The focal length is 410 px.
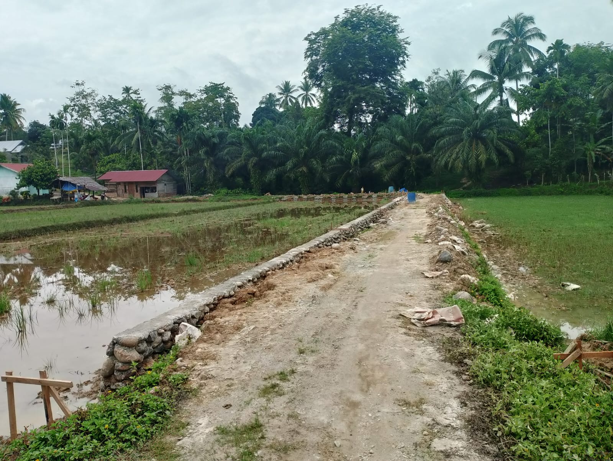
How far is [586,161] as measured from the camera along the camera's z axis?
103 feet

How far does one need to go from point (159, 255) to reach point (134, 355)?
750cm

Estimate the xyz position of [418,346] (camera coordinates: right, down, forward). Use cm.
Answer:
(118, 122, 433)

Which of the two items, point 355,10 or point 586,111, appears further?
point 355,10

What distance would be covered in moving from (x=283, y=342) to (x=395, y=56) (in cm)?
3973

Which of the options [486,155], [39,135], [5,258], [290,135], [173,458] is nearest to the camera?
[173,458]

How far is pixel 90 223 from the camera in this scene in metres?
18.1

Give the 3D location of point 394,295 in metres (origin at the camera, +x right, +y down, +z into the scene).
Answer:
(1.31, 0.98, 6.14)

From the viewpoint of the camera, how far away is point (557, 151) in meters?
30.2

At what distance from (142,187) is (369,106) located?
2345cm

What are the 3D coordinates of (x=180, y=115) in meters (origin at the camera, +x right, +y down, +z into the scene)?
(-11.81, -10.81, 38.44)

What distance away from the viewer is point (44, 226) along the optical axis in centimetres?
1636

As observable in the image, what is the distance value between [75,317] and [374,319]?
472 centimetres

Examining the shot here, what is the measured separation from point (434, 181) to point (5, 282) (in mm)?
34912

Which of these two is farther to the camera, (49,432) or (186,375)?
(186,375)

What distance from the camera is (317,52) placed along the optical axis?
138ft

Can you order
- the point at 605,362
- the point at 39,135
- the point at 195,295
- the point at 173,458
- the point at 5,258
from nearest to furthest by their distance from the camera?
the point at 173,458 → the point at 605,362 → the point at 195,295 → the point at 5,258 → the point at 39,135

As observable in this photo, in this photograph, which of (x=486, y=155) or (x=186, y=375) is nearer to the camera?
(x=186, y=375)

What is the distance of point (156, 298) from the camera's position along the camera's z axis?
7.45 metres

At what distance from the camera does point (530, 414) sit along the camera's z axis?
9.07ft

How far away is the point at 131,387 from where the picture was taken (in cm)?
368

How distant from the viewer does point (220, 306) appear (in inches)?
238

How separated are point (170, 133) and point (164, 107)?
6.90m
